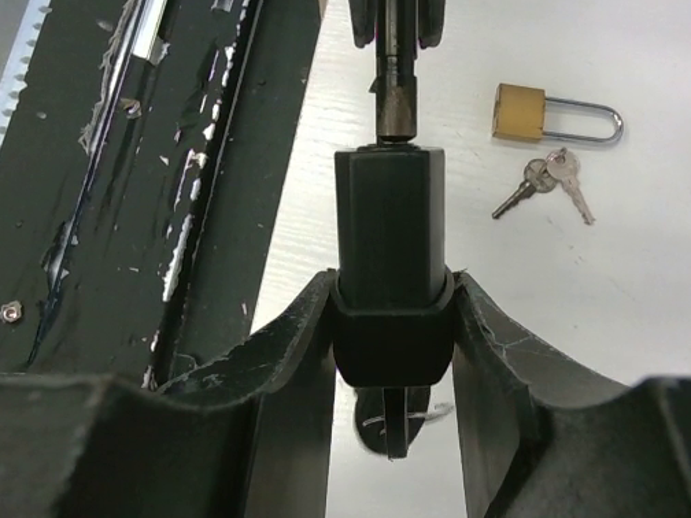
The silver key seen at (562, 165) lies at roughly 296 millimeters from the camera.
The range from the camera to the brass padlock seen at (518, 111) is 292 millimeters.
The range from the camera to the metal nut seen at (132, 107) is 302 millimeters.
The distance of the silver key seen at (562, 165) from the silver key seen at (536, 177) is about 16 millimeters.
